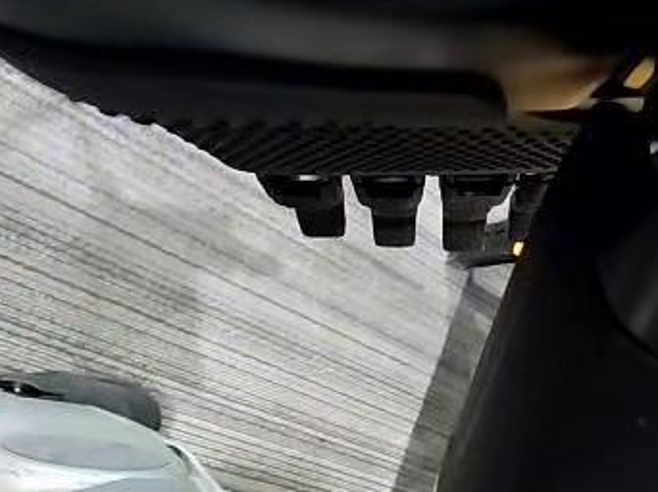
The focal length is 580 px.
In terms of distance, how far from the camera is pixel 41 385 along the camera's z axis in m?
0.529

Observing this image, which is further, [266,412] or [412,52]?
[266,412]

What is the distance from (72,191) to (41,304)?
0.101 metres

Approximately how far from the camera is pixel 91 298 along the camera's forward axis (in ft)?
1.846

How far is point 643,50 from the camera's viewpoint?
0.048 m

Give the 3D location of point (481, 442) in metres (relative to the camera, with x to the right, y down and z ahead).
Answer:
(0.018, 0.024, 0.066)

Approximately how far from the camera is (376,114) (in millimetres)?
62

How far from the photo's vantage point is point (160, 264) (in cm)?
58.4

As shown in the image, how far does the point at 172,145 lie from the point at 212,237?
0.092 metres

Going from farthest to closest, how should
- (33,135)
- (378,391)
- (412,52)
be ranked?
(378,391) > (33,135) > (412,52)

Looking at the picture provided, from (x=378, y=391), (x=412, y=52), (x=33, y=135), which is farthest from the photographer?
(x=378, y=391)

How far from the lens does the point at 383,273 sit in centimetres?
67.1

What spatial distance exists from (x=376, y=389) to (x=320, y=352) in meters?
0.083

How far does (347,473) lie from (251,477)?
10.9cm

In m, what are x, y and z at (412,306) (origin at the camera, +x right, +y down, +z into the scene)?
(0.099, 0.072, 0.684)

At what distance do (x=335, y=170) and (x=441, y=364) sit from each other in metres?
0.641

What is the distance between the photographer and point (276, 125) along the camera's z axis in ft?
0.228

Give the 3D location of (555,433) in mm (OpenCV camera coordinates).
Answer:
(23, 20, 57)

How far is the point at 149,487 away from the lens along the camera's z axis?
257mm

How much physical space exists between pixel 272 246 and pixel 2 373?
9.85 inches

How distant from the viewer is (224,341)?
601 mm

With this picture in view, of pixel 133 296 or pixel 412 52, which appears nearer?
pixel 412 52

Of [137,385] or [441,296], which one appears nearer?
[137,385]
